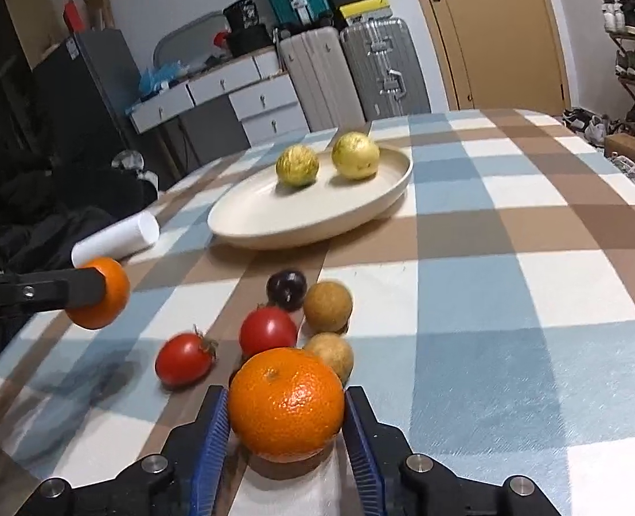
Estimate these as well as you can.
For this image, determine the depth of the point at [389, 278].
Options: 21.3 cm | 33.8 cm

21.3 cm

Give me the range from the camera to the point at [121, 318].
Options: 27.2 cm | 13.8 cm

27.2 cm

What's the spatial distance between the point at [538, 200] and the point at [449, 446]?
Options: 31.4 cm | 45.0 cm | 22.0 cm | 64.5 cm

22.0 cm

